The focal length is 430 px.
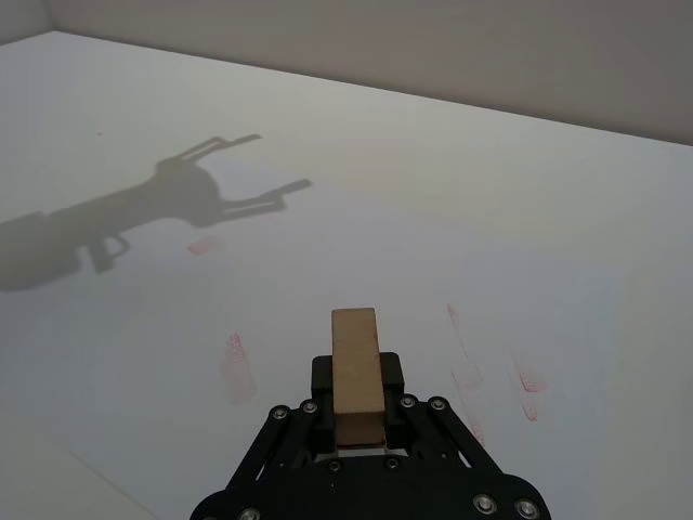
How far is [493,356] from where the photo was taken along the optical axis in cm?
20.5

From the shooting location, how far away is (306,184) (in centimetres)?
31.3

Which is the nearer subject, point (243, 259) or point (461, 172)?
point (243, 259)

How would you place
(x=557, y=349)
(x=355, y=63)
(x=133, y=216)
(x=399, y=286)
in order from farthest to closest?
(x=355, y=63) > (x=133, y=216) > (x=399, y=286) > (x=557, y=349)

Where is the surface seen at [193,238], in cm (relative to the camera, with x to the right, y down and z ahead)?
(-9.6, -1.4, 27.0)

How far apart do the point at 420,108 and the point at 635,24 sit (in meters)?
0.169

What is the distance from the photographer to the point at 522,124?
1.179ft

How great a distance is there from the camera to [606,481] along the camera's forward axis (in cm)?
16.3

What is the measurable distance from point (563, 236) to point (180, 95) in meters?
0.367

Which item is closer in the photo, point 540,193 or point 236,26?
point 540,193

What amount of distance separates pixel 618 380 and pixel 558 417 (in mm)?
38

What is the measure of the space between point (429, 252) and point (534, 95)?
226 millimetres

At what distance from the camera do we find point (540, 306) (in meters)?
0.227

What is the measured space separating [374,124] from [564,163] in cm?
15.6

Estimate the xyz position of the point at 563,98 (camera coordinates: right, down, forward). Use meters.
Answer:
(0.192, -0.143, 0.373)

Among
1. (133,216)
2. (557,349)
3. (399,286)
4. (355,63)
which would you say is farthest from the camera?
(355,63)

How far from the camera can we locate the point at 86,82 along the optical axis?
44.9cm

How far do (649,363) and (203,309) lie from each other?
0.224m

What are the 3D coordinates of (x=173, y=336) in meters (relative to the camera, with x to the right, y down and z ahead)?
(-0.088, 0.039, 0.218)

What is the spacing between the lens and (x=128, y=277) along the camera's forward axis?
248 millimetres

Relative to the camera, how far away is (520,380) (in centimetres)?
19.5

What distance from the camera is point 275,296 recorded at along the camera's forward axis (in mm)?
236

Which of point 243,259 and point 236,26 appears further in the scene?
point 236,26
